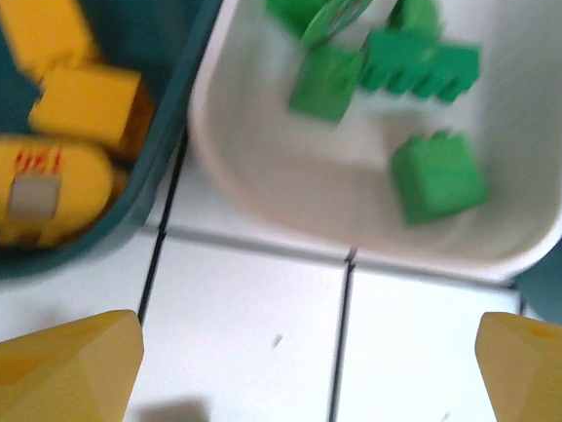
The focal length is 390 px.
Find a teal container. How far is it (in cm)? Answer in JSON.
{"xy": [150, 5], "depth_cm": 22.5}
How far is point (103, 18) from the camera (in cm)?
21.9
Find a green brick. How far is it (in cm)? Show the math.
Position in the image: (437, 178)
Edge pixels: (396, 187), (475, 162)
Size in pixels = sqrt((475 - 396)**2 + (187 - 162)**2) = 83 px
True size ~ 4.2 cm
Depth = focal length * true size / size in pixels = 390 * 4.2 / 83 = 19.7 cm
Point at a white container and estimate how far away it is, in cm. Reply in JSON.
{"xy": [315, 177], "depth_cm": 21.3}
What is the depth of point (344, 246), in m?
0.14
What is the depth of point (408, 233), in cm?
21.2
